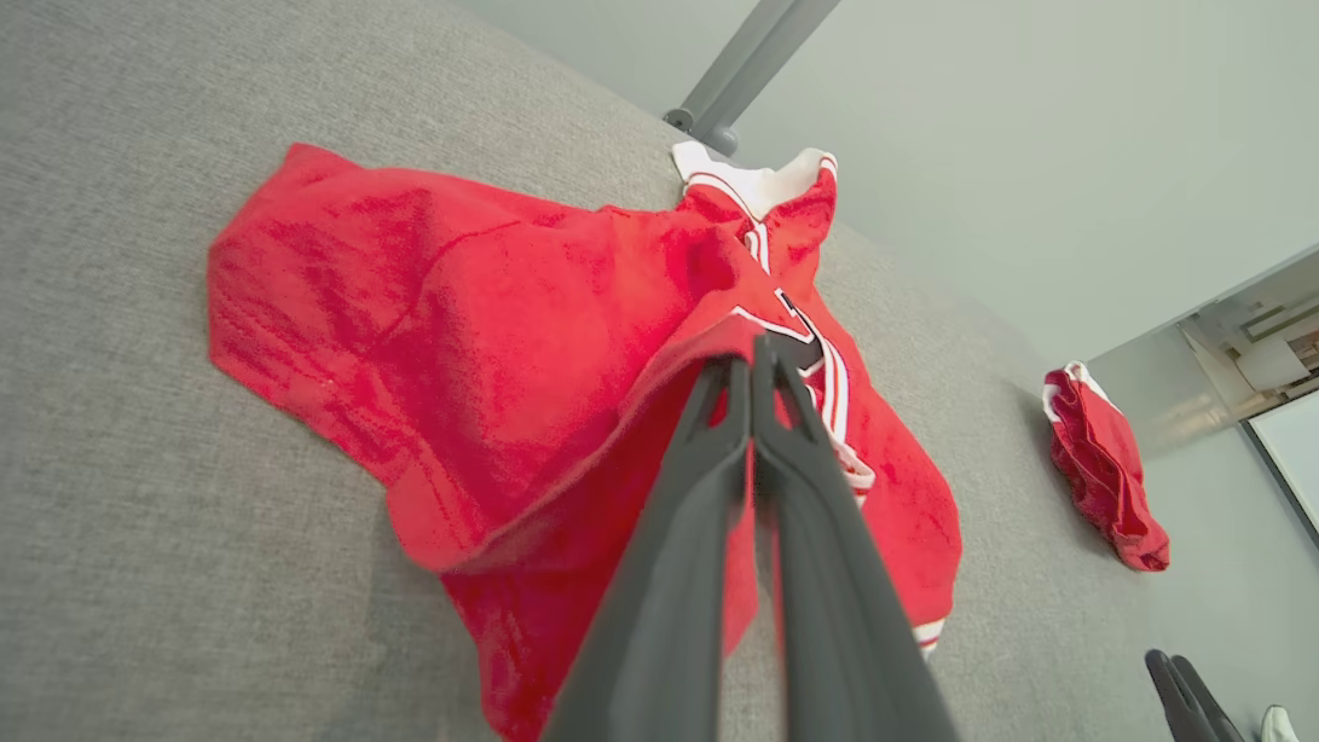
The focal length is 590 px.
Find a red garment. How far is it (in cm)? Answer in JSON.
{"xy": [1094, 454], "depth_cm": 47.5}
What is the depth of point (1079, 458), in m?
0.48
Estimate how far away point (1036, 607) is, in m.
0.37
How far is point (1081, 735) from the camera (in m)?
0.34
